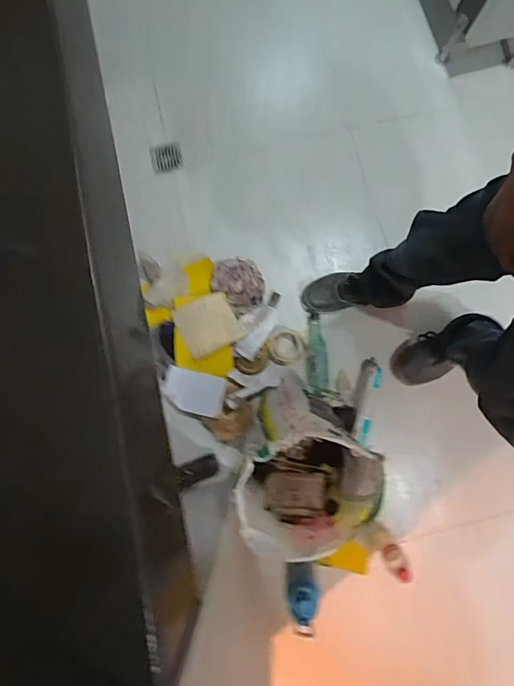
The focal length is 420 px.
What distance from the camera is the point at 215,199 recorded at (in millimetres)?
1334

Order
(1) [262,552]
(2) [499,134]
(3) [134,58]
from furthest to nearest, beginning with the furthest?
(3) [134,58] > (2) [499,134] > (1) [262,552]

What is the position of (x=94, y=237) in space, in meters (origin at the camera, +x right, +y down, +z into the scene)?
(-0.360, -0.248, 0.909)

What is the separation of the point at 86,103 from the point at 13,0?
0.189 metres

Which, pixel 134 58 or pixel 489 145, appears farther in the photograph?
pixel 134 58

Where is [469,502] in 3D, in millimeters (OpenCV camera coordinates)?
(607, 420, 1300)

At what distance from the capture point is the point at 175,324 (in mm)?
1240

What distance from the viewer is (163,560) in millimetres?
764

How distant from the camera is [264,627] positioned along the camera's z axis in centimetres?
130.1

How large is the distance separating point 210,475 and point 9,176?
91.7 cm

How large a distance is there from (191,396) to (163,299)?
0.976ft

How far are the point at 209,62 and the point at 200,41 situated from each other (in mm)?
89

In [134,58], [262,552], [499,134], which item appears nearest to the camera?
[262,552]

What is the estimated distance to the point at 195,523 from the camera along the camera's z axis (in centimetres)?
97.6

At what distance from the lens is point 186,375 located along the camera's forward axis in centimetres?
125.0

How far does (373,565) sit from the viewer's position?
128.0 cm

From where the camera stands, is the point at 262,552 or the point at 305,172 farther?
the point at 305,172

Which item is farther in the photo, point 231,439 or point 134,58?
point 134,58

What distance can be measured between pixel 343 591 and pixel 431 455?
42.5 cm

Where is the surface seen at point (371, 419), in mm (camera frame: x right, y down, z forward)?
(324, 189, 1249)

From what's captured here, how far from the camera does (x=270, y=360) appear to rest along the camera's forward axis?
1300 mm

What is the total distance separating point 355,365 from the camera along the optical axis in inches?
51.33

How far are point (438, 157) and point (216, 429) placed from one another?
1.119 meters
